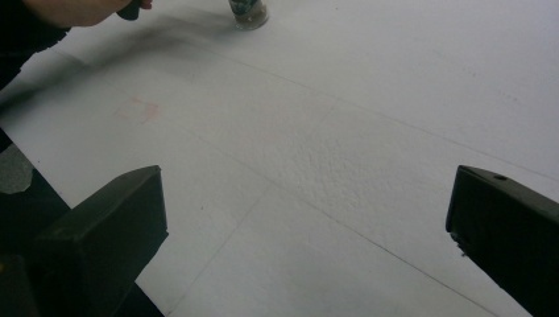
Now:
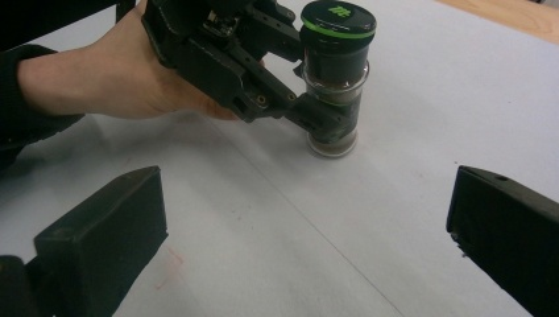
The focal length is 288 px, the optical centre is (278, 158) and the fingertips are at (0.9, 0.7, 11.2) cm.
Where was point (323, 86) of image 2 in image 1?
out of view
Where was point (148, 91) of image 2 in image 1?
out of view
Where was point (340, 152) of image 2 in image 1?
[259, 21]
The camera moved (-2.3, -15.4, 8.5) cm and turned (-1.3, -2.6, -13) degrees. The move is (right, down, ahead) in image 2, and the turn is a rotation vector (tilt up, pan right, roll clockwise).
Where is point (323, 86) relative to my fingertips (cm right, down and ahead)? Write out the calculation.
In image 1: out of view, so can't triangulate
Depth ≈ 17.1 cm
Right of the camera = (x - centre x) * depth / focal length = (323 - 278) * 17.1 / 288 = 2.7 cm
Down from the camera = (y - centre y) * depth / focal length = (86 - 158) * 17.1 / 288 = -4.3 cm
From the fingertips = (right, down, depth) - fingertips = (2.7, -4.3, 17.1) - (0.9, 0.7, 11.2) = (1.8, -5.0, 5.9) cm
Would closing now pinch that exact spot? no
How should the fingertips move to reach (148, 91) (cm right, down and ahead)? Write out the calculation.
In image 1: out of view, so can't triangulate
Depth ≈ 18.0 cm
Right of the camera = (x - centre x) * depth / focal length = (148 - 278) * 18.0 / 288 = -8.1 cm
Down from the camera = (y - centre y) * depth / focal length = (91 - 158) * 18.0 / 288 = -4.2 cm
From the fingertips = (right, down, depth) - fingertips = (-8.1, -4.2, 18.0) - (0.9, 0.7, 11.2) = (-9.0, -4.9, 6.8) cm
Would closing now pinch that exact spot? no
